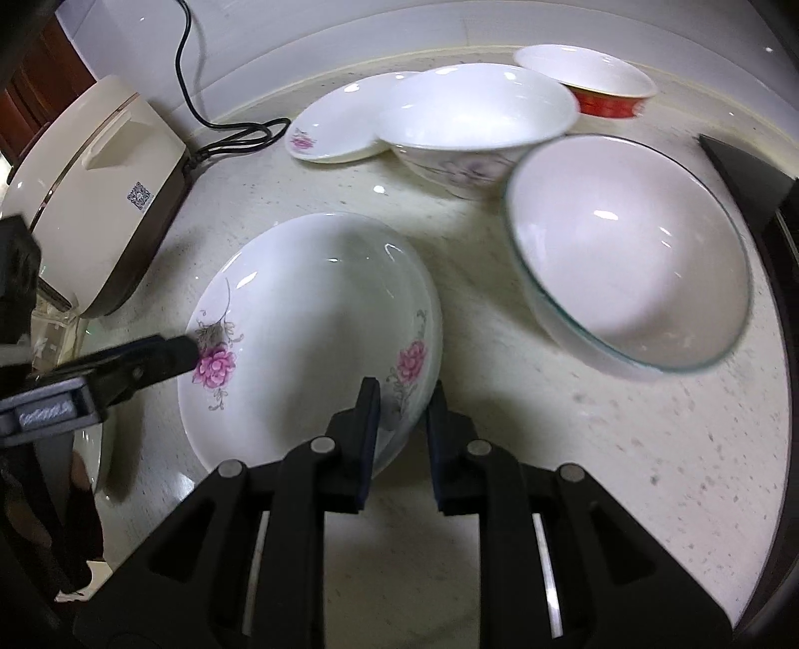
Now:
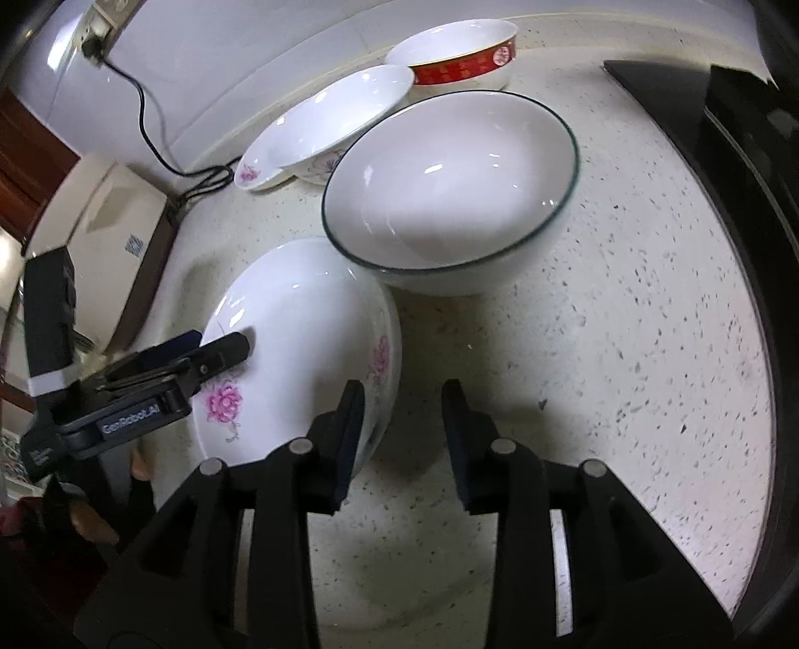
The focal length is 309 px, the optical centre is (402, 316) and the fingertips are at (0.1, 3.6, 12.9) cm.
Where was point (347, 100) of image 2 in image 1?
[480, 93]
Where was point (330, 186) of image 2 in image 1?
[513, 196]
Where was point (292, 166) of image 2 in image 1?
[422, 152]
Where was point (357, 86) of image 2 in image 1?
[496, 82]
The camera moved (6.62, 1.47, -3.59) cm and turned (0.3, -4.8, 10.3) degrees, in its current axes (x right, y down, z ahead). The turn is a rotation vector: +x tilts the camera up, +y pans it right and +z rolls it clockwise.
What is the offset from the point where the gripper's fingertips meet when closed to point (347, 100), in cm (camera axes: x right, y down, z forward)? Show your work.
Match in image 1: (480, 93)
Lens distortion: too large to triangulate
Depth by eye ~ 17.2 cm
Right of the camera ~ -3.8 cm
Down from the camera ~ -14.9 cm
Offset = (right, down, depth) - fingertips = (-3.8, -14.9, 17.2) - (0.1, 3.6, 12.9) = (-3.9, -18.5, 4.3) cm
Between the fingers? no
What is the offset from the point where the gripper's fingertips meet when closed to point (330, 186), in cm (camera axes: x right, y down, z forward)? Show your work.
Match in image 1: (513, 196)
Lens distortion: noticeable, but triangulation still works here
With the camera's turn undone = (513, 196) rotated by (-0.3, 4.8, -10.3) degrees = (519, 173)
Parallax in x = 519 - 330 = 189 px
Pixels from centre = 519 - 402 = 117 px
Depth = (focal length * move right - pixels from centre * move ahead) / parallax = (309 * 6.62 - 117 * (-3.59)) / 189 = (2045.58 - (-420.03)) / 189 = 2465.61 / 189 = 13.0 cm
Right of the camera ~ -3.3 cm
Down from the camera ~ -6.0 cm
Offset = (right, down, depth) - fingertips = (-3.3, -6.0, 13.0) - (0.1, 3.6, 12.9) = (-3.4, -9.6, 0.1) cm
Between the fingers? no
